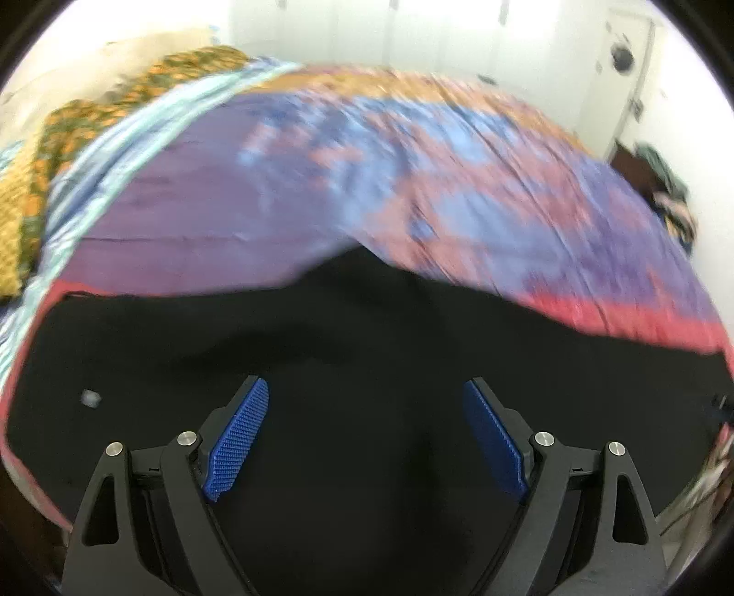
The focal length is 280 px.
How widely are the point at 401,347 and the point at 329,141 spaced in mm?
350

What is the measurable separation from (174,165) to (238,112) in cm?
24.8

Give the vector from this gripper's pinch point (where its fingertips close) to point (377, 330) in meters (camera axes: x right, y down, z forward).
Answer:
(0.010, -0.017, 0.040)

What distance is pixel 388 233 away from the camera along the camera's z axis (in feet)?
0.860

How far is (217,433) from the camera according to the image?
70 millimetres

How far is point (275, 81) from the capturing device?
0.702 m

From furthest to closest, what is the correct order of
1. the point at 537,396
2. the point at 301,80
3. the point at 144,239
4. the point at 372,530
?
the point at 301,80
the point at 144,239
the point at 537,396
the point at 372,530

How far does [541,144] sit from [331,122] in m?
0.518

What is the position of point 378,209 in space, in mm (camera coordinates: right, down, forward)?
(18, -96, 283)

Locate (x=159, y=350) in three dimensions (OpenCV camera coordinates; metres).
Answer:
(-0.135, 0.033, 0.150)

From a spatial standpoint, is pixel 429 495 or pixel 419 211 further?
pixel 419 211

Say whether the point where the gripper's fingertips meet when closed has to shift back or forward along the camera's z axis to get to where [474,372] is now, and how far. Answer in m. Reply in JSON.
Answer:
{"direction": "forward", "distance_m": 0.025}

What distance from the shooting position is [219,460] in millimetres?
63

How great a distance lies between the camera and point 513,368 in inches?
6.19

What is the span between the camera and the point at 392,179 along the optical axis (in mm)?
321

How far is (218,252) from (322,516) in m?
0.224

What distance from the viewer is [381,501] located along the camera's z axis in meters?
0.109

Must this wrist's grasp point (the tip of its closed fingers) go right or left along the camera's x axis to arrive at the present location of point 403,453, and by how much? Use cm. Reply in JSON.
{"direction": "right", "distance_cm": 2.1}

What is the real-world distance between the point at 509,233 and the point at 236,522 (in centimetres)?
34.8

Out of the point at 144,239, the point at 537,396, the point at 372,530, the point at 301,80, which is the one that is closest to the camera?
the point at 372,530

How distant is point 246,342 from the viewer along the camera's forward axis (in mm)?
160

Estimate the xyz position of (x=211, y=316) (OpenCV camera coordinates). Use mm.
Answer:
(-100, 10, 168)

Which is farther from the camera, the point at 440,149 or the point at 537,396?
the point at 440,149

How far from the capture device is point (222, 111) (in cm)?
46.8

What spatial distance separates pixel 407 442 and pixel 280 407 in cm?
6.8

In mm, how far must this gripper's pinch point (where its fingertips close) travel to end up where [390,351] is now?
37

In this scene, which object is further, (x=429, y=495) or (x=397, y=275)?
(x=397, y=275)
